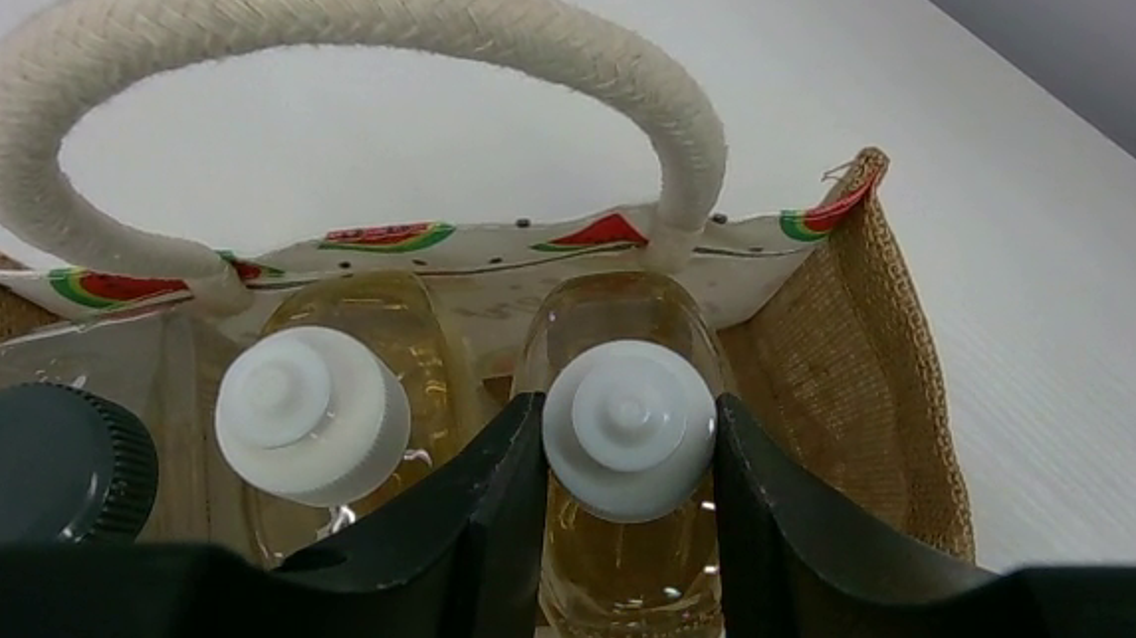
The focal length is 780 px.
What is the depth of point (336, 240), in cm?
17.5
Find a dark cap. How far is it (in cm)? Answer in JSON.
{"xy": [66, 460], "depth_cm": 13.3}
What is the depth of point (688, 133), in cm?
10.4
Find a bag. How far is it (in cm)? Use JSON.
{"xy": [805, 292], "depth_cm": 23.2}
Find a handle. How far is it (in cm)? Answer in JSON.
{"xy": [177, 14], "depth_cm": 6.8}
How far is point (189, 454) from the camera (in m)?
0.15
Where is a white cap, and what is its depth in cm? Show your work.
Location: (631, 411)
Edge pixels: (629, 341), (629, 522)
Apparent size = 522 − 341 = 181 px
True size ≈ 2.9 cm
Distance from the camera = focal length × true size ÷ apparent size = 780 × 2.9 ÷ 181 = 12.5 cm
